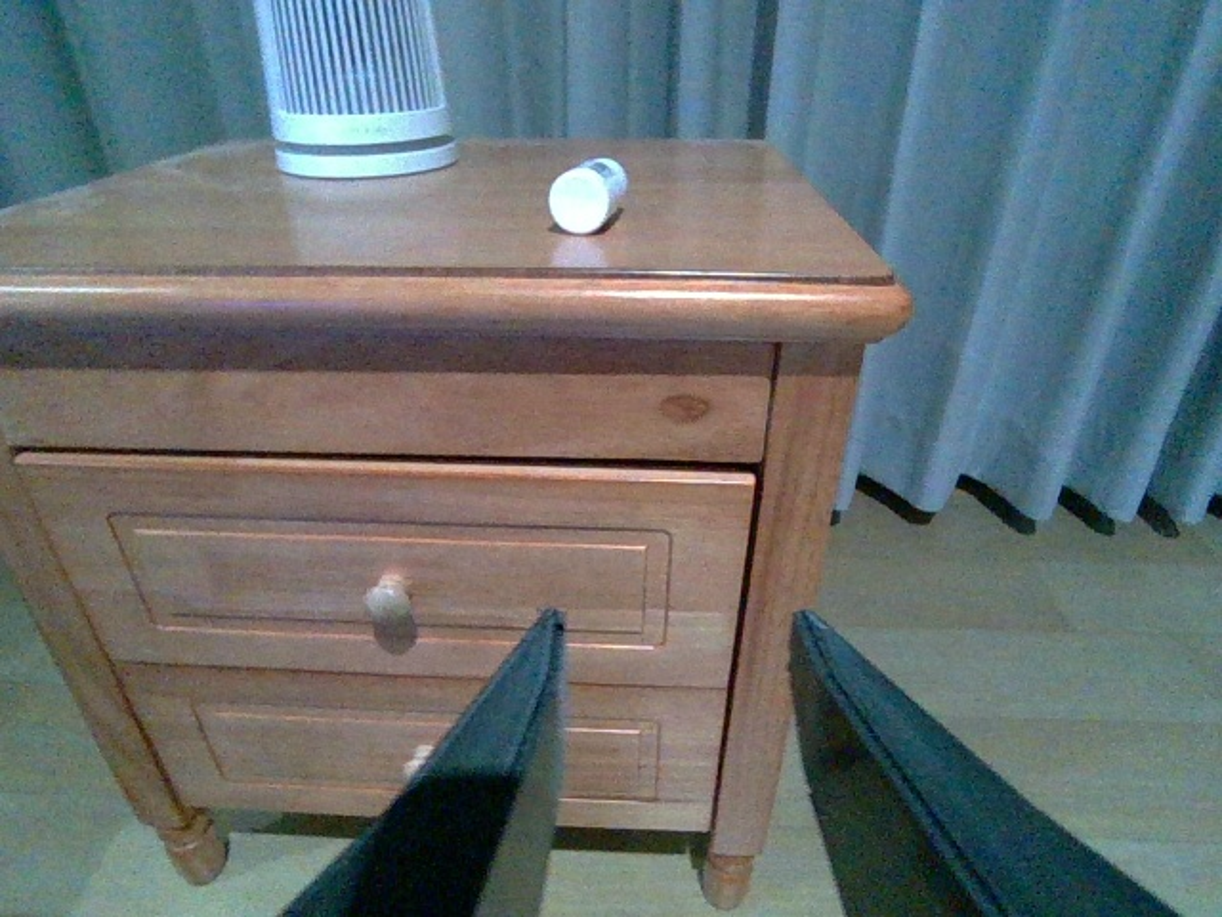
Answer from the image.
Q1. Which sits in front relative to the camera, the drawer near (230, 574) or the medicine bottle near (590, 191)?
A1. the medicine bottle

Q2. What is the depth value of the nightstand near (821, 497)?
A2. 37.1 cm

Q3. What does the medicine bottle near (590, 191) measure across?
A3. 3.0 cm

